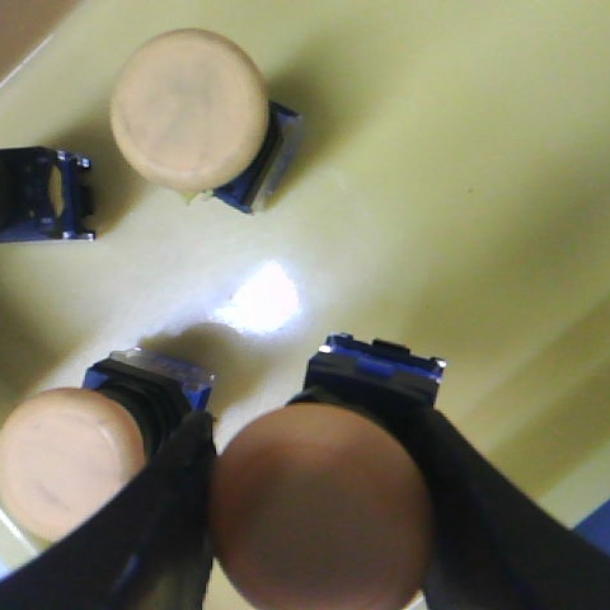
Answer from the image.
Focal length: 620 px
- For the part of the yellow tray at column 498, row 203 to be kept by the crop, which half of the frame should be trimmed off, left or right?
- left
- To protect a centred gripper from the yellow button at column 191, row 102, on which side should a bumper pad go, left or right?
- left
